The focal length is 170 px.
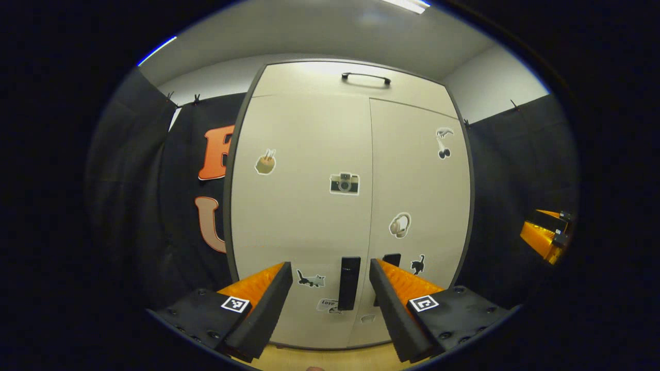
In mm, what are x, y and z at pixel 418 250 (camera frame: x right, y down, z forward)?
(218, 179, 331)

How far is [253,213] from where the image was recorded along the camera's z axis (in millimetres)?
327

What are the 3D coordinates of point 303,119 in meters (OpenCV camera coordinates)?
(-0.058, -0.174, 0.355)

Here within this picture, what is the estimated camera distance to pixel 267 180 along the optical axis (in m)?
0.336

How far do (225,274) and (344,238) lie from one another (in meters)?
0.842

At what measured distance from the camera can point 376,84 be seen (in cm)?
38.2

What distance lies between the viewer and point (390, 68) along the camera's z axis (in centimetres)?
39.7

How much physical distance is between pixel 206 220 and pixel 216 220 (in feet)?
0.230

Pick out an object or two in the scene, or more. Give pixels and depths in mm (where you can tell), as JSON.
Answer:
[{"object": "pale wooden floor", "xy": [330, 355]}, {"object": "black handle", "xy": [349, 282]}, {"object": "shoe cabinet", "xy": [309, 216], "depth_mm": 332}, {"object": "dark bar handle", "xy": [366, 77], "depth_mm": 382}]

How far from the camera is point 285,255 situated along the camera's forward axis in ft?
1.047

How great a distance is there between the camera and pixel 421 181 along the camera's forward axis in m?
0.350

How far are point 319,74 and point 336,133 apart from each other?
236mm

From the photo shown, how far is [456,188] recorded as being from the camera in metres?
0.353

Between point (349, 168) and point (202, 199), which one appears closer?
point (349, 168)

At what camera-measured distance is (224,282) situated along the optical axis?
65.8 cm

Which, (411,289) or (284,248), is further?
(284,248)

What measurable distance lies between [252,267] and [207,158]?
0.719 m

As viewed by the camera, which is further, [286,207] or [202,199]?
[202,199]
